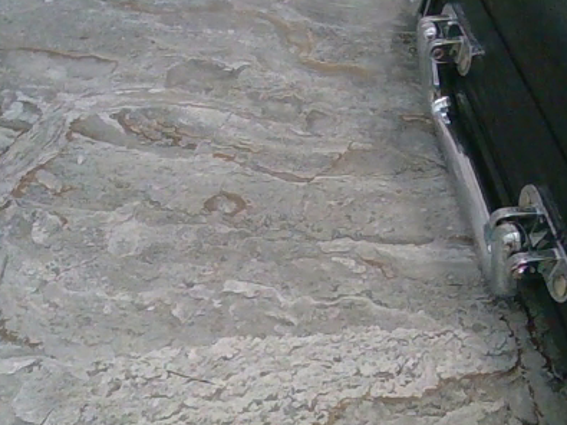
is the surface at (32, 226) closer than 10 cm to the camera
No.
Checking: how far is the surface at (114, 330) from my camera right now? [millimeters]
Around 168 mm.
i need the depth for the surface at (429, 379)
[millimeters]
Around 158 mm.
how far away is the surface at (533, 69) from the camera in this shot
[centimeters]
Around 16.0 cm.
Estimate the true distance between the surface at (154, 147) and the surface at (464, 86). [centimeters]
Around 11.7 cm.
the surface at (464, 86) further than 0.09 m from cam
Yes.
